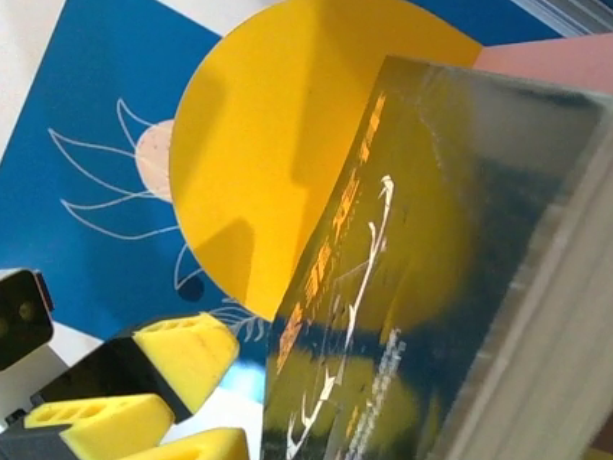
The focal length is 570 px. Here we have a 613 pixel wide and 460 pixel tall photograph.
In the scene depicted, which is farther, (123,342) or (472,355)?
(123,342)

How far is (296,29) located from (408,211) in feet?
0.718

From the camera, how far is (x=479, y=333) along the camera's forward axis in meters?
0.058

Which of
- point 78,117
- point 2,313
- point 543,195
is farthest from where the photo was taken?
point 78,117

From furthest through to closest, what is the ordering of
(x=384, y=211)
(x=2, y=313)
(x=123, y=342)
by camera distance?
(x=123, y=342), (x=2, y=313), (x=384, y=211)

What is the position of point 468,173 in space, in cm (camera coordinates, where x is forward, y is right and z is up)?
(8.3, 2.4, 0.8)

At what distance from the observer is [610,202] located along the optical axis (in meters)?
0.051

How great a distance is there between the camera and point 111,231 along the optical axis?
72.4 centimetres

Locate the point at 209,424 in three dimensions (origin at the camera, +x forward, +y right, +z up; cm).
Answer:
(79.8, -13.3, -27.2)

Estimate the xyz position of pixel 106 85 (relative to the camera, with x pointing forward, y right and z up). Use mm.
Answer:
(680, -228, 165)

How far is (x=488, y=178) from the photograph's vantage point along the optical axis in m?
0.074

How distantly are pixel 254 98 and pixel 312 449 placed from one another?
23.1 cm

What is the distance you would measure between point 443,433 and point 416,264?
0.119ft

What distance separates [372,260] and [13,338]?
0.768 feet

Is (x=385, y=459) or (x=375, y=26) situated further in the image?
(x=375, y=26)

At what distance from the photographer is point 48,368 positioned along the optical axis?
324 millimetres

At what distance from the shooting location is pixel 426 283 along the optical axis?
8.2 cm

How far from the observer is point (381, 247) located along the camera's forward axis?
0.395 feet

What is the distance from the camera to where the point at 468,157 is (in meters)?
0.086

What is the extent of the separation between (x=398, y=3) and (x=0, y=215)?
1.936 ft

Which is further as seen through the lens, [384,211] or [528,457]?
[384,211]

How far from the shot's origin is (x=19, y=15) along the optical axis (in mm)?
656

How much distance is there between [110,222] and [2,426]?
1.484 feet
